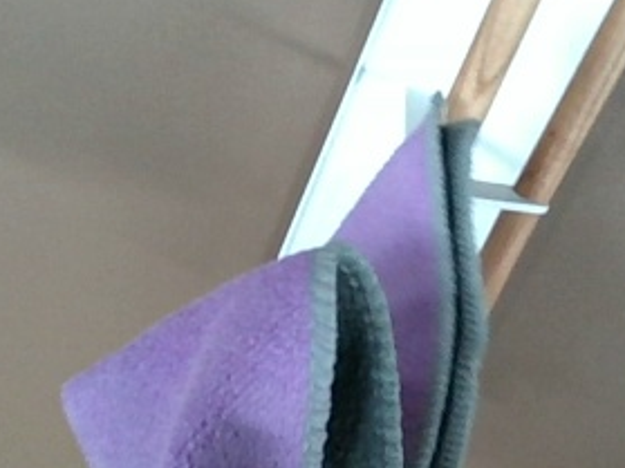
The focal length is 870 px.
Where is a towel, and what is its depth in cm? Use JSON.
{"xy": [294, 408], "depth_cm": 16.0}
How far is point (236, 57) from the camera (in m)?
0.409
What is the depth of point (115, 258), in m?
0.458
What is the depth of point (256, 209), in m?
0.441
